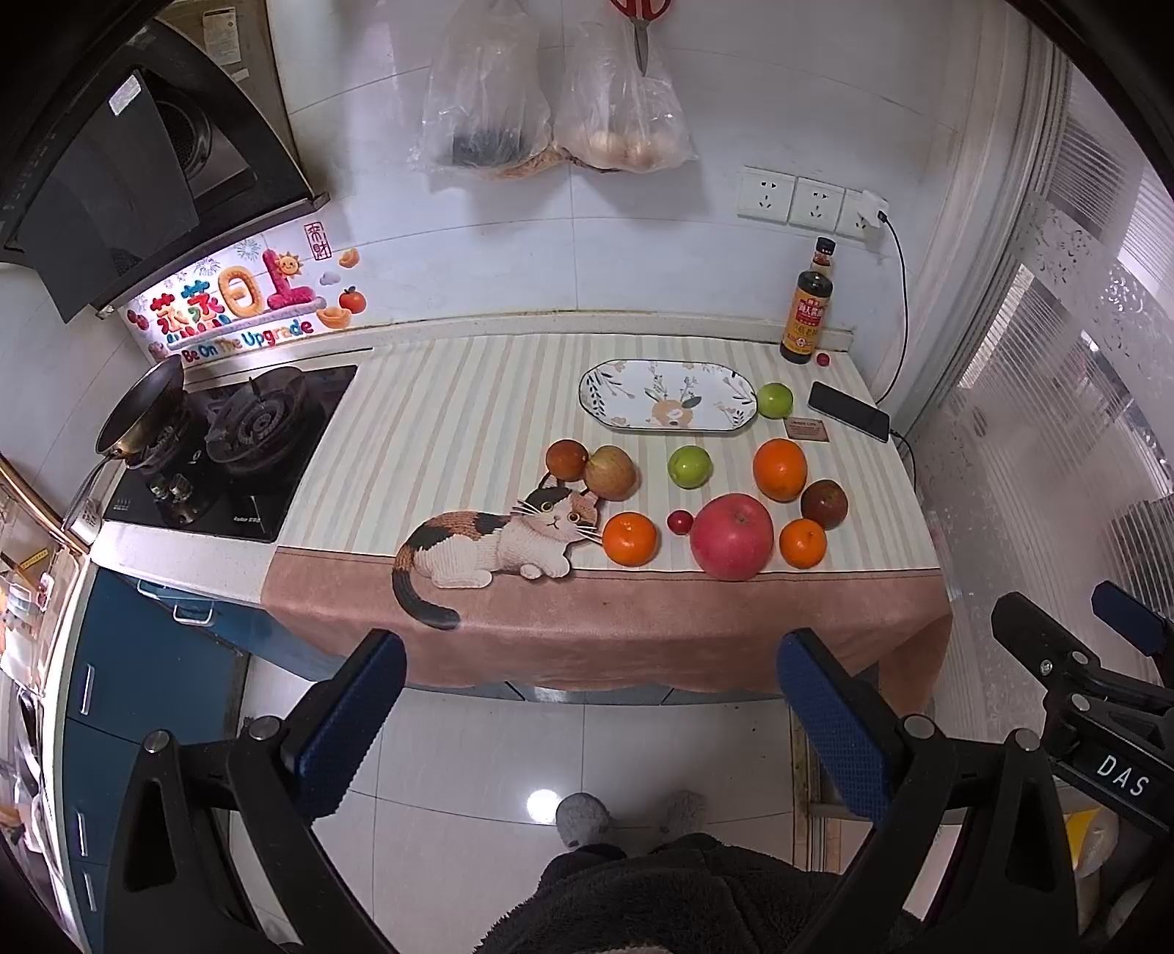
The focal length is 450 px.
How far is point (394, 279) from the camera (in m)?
0.700
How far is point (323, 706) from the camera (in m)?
0.072
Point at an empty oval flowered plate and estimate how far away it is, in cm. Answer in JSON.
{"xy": [668, 397], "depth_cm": 68.0}
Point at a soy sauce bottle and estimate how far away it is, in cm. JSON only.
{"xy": [809, 309], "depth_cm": 64.0}
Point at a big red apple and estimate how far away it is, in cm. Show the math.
Position in the image: (732, 536)
Edges: (726, 494), (738, 581)
Size in the image = √((738 - 726)² + (581 - 494)²) = 88 px
True size ≈ 9.9 cm
Distance from the camera = focal length · true size / size in the image = 450 · 9.9 / 88 = 50.6 cm
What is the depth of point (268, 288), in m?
0.677
